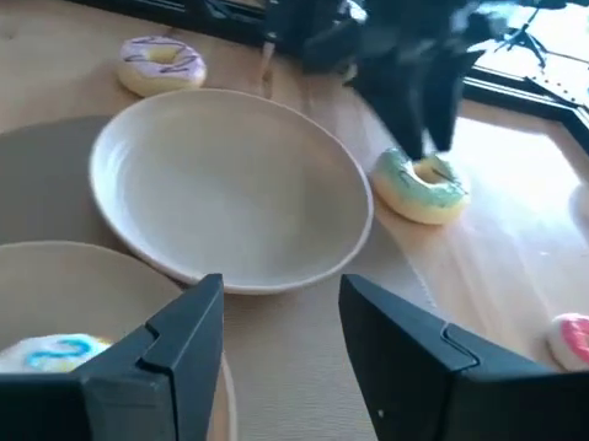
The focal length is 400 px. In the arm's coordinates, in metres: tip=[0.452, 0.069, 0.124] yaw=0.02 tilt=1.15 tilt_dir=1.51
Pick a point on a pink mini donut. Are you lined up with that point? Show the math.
Pink mini donut: at (585, 347)
Where the gripper would land if it went straight down: (228, 430)
Gap right in the image ≈ 0.234 m
Gap up in the image ≈ 0.063 m
Image right, in the arm's axes = (cos(yaw), sin(yaw)) = (cos(0.02), sin(0.02)) = (1.000, 0.020)
Image up, in the arm's axes = (-sin(yaw), cos(yaw)) = (-0.020, 1.000)
Move = gap right × image right + gap up × image up = 0.234 × (1.000, 0.020) + 0.063 × (-0.020, 1.000) = (0.233, 0.068) m
Target = tip + move = (0.452, 0.069) + (0.233, 0.068) = (0.685, 0.137) m
Distance to move = √(0.233² + 0.068²) = 0.243 m
Lined up (within 0.02 m)? 0.243 ≥ 0.02, so no
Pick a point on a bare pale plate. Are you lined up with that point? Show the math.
Bare pale plate: at (231, 187)
Where the gripper would land if it went straight down: (228, 430)
Gap right in the image ≈ -0.006 m
Gap up in the image ≈ 0.168 m
Image right, in the arm's axes = (cos(yaw), sin(yaw)) = (cos(0.02), sin(0.02)) = (1.000, 0.020)
Image up, in the arm's axes = (-sin(yaw), cos(yaw)) = (-0.020, 1.000)
Move = gap right × image right + gap up × image up = -0.006 × (1.000, 0.020) + 0.168 × (-0.020, 1.000) = (-0.009, 0.168) m
Target = tip + move = (0.452, 0.069) + (-0.009, 0.168) = (0.443, 0.237) m
Distance to move = √((-0.009)² + 0.168²) = 0.168 m
Lined up (within 0.02 m)? 0.168 ≥ 0.02, so no
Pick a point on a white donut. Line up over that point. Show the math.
White donut: at (162, 66)
Where the gripper would land if it went straight down: (228, 430)
Gap right in the image ≈ -0.077 m
Gap up in the image ≈ 0.286 m
Image right, in the arm's axes = (cos(yaw), sin(yaw)) = (cos(0.02), sin(0.02)) = (1.000, 0.020)
Image up, in the arm's axes = (-sin(yaw), cos(yaw)) = (-0.020, 1.000)
Move = gap right × image right + gap up × image up = -0.077 × (1.000, 0.020) + 0.286 × (-0.020, 1.000) = (-0.083, 0.284) m
Target = tip + move = (0.452, 0.069) + (-0.083, 0.284) = (0.369, 0.353) m
Distance to move = √((-0.083)² + 0.284²) = 0.296 m
Lined up to begin with (within 0.02 m)? 0.296 ≥ 0.02, so no
